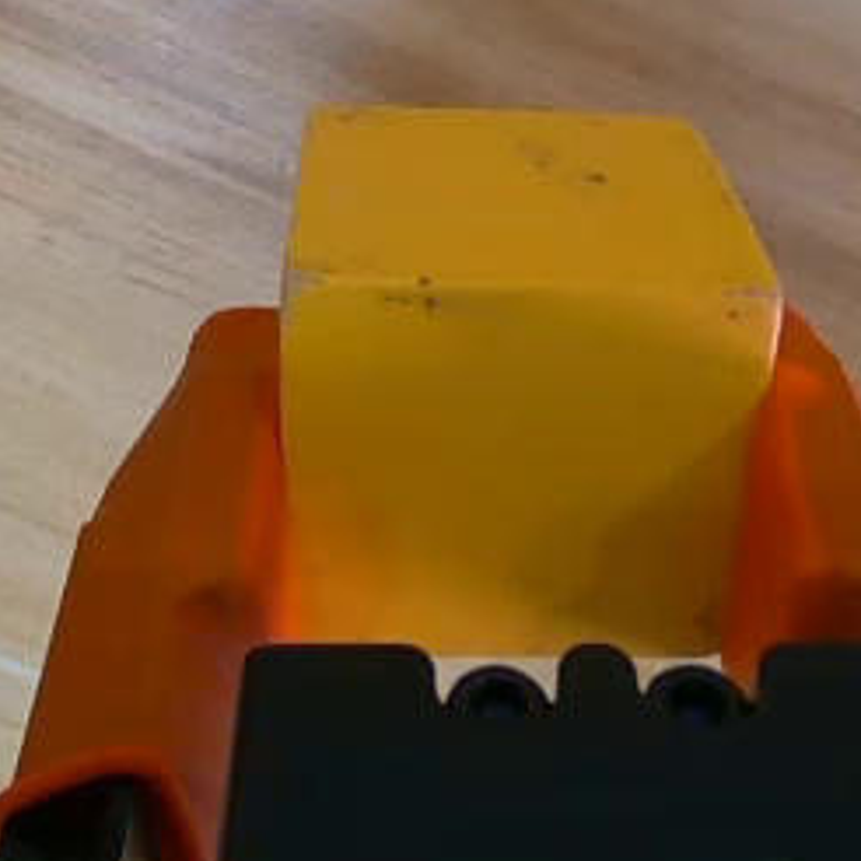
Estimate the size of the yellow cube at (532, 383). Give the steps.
Actual span ≈ 5.4 cm
Opposite edges: (532, 113), (532, 652)
Apparent span = 652 − 113 = 539 px
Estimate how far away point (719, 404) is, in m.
0.12
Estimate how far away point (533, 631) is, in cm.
13.0
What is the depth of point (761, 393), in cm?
11.9
